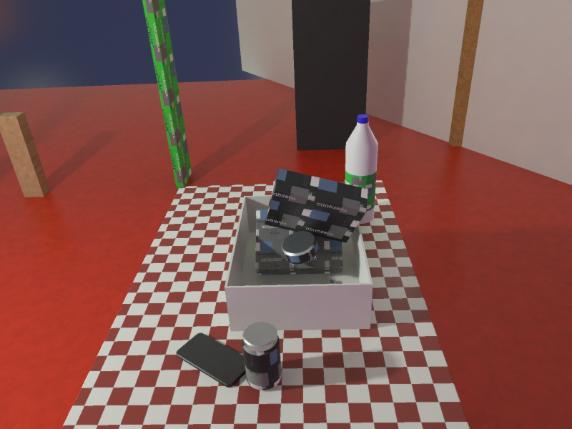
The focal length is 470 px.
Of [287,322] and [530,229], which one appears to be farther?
[530,229]

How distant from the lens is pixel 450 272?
2.212 m

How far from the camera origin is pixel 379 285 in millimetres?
1121

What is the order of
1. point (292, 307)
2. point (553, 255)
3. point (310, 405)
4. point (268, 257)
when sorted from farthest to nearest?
point (553, 255) → point (268, 257) → point (292, 307) → point (310, 405)

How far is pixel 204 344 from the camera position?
0.967m

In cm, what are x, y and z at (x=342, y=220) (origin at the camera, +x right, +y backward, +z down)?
(12.8, -105.3, 1.4)

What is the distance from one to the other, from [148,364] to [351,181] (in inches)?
28.08

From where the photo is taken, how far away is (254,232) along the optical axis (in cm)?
134.9

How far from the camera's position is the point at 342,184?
103.2 cm

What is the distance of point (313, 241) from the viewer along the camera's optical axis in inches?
42.37

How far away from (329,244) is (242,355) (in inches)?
13.68

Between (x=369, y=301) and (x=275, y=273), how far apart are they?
0.284 metres

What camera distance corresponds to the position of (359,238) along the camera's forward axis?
1.111 m

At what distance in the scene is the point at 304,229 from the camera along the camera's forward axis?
43.82 inches

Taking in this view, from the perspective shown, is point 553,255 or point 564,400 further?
point 553,255

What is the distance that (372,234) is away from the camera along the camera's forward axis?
131.5 cm

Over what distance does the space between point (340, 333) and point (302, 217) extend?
0.888 ft

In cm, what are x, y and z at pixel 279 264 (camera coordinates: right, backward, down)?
(-1.6, -112.3, 12.1)

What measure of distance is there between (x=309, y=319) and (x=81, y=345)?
1.309m

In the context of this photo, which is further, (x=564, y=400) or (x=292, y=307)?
(x=564, y=400)

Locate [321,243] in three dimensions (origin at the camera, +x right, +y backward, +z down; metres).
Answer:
(0.086, -1.138, 0.071)

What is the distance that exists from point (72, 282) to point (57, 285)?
69 mm

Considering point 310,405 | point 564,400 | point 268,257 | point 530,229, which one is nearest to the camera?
point 310,405
